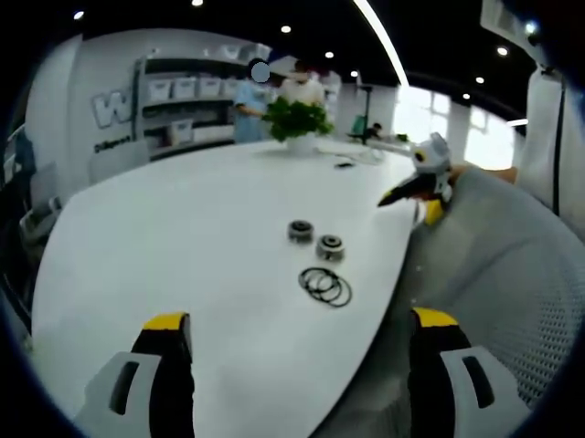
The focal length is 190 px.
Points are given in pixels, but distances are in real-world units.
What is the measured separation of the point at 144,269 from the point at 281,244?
216 millimetres

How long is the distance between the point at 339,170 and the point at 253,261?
591mm

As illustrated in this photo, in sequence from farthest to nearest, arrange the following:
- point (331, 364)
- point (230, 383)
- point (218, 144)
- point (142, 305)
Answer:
point (218, 144) → point (142, 305) → point (331, 364) → point (230, 383)

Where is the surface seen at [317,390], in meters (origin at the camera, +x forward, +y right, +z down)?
(0.118, 0.017, 0.140)

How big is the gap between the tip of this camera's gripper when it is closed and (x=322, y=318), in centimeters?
8.6

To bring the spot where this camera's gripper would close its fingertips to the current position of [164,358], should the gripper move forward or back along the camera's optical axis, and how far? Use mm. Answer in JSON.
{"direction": "back", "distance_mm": 62}

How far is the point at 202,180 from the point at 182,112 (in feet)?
7.829

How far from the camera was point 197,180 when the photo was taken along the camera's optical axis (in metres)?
0.548

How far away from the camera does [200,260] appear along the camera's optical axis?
247 millimetres

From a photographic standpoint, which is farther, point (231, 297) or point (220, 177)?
point (220, 177)

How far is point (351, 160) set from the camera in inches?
38.25

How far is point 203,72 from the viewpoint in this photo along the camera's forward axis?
186.1cm

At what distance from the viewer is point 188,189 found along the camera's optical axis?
0.477 metres

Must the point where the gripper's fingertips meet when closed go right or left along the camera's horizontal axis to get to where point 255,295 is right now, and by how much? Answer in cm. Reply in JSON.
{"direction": "left", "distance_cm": 5.1}

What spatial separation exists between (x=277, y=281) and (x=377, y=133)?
4.819 meters

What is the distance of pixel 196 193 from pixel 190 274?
0.296m

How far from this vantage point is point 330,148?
4.177 ft

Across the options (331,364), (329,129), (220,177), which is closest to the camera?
(331,364)

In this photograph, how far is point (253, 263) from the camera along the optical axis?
0.255 m

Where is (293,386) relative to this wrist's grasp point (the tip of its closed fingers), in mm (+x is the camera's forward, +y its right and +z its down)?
(5, -6, 78)

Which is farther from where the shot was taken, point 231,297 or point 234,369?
point 231,297

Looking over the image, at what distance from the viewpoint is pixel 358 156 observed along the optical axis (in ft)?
3.564

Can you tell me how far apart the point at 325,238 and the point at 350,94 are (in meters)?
5.550

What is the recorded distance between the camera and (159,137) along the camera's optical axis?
1.914m

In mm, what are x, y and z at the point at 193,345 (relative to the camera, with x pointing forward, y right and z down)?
(140, -99, 116)

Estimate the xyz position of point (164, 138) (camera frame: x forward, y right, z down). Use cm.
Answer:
(194.0, -175.1, -113.1)

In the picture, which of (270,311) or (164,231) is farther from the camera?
(164,231)
